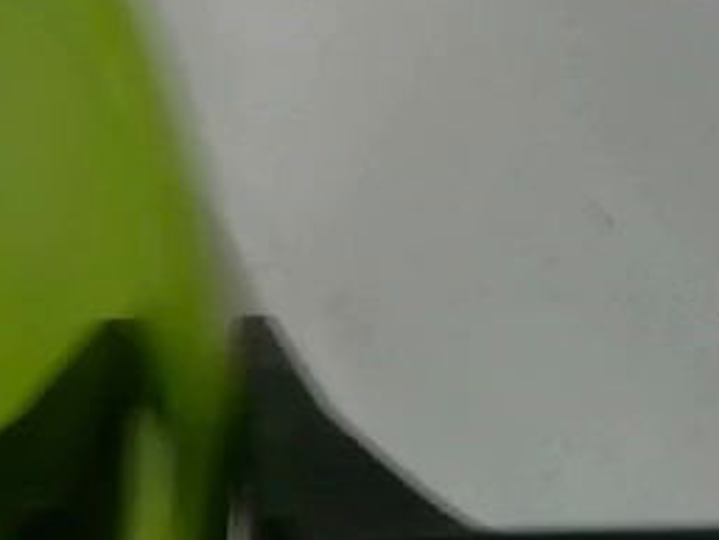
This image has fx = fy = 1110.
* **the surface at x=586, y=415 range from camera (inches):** 13.0
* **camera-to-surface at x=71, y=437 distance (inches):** 3.9
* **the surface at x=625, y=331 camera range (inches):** 13.2
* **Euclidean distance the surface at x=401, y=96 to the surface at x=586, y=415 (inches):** 5.2
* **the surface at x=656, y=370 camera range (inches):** 12.9
